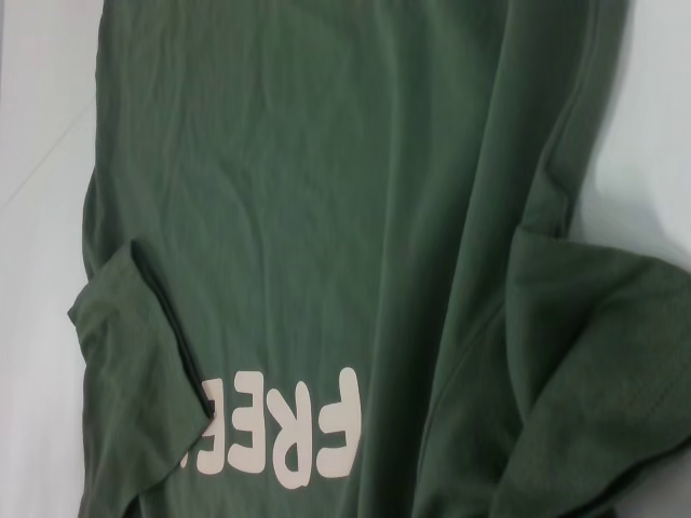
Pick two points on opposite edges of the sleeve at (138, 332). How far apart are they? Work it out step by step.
Physical size ≈ 18.1 cm
Edges: (134, 243), (147, 489)
Apparent size = sqrt((147 - 134)^2 + (489 - 243)^2) = 246 px
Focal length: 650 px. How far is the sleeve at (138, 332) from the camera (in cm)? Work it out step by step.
Distance from the camera = focal length * physical size / apparent size = 650 * 18.1 / 246 = 47.8 cm
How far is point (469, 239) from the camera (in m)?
0.25
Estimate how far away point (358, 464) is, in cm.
28.6
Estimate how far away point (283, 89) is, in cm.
37.0
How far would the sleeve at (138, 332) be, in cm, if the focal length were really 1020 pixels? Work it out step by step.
Distance from the camera = focal length * physical size / apparent size = 1020 * 18.1 / 246 = 75.0 cm
